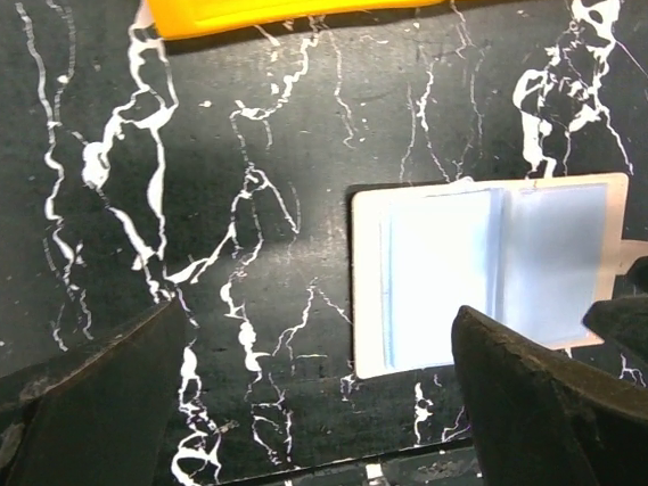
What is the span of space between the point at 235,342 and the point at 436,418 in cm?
13.3

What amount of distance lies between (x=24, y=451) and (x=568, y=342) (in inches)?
11.67

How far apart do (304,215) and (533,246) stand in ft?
0.421

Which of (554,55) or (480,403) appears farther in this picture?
(554,55)

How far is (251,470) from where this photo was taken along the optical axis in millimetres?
279

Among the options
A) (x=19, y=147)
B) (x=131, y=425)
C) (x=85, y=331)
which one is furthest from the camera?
(x=85, y=331)

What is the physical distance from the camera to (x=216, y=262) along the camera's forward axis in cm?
24.6

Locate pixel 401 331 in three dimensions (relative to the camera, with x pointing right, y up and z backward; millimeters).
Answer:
(42, -49, -268)

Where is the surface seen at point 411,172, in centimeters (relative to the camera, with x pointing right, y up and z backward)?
(4.5, 3.6, -25.4)

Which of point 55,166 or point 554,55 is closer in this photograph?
point 55,166

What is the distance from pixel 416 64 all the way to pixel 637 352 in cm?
15.9

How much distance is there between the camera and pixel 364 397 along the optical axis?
28.2 centimetres

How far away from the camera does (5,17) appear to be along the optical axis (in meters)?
0.204

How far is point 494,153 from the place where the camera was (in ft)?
0.855

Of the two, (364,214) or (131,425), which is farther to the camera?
(364,214)

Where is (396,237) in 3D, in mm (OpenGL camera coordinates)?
(38, 3, -255)

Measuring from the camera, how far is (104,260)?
0.771 feet

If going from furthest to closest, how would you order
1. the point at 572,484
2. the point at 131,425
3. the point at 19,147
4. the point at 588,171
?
the point at 588,171 > the point at 19,147 > the point at 131,425 > the point at 572,484

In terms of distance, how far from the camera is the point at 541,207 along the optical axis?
26.6cm

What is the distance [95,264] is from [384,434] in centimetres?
18.8

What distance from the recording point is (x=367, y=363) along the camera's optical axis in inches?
10.70

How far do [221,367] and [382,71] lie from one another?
17.1cm

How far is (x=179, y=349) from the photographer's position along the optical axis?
0.480ft
